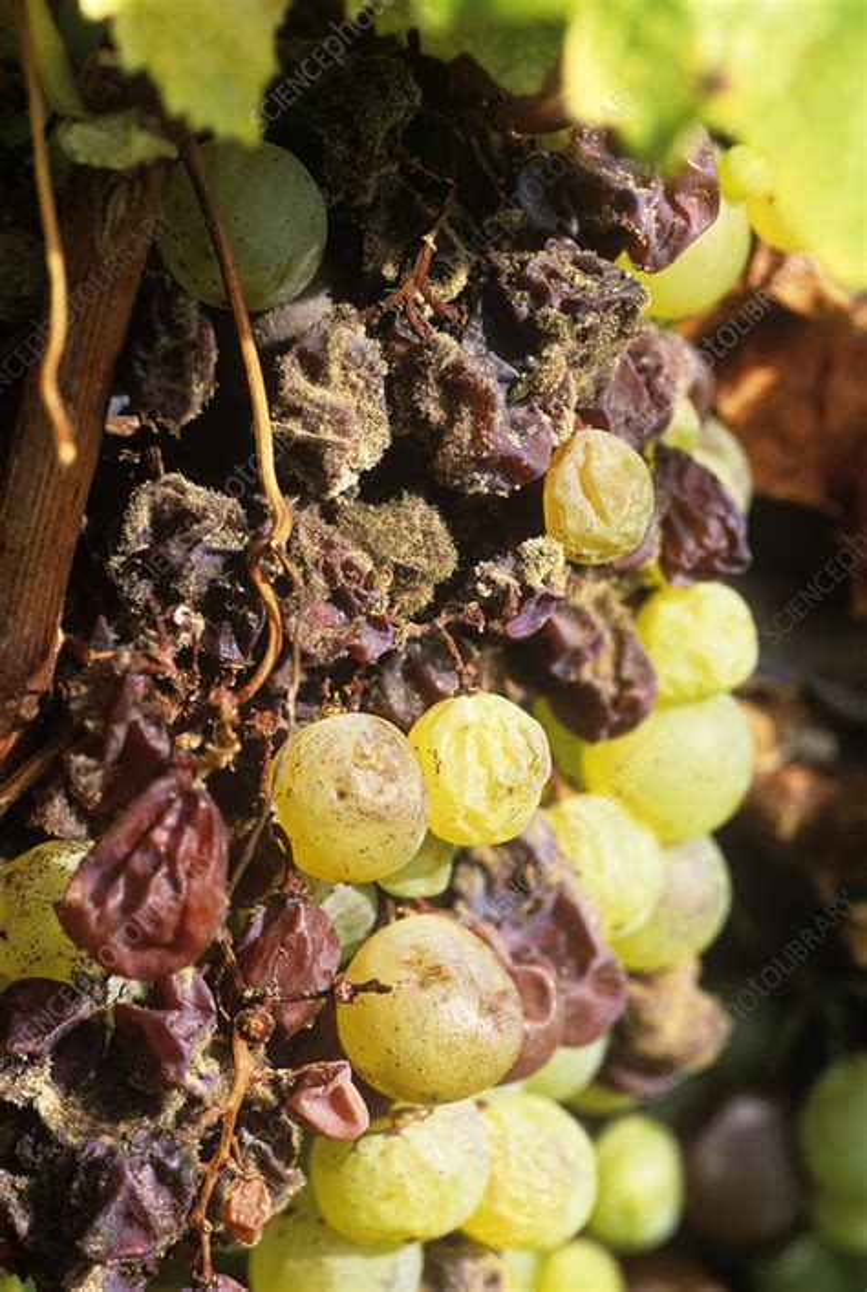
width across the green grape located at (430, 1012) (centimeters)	1.5
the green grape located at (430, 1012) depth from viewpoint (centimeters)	17.0
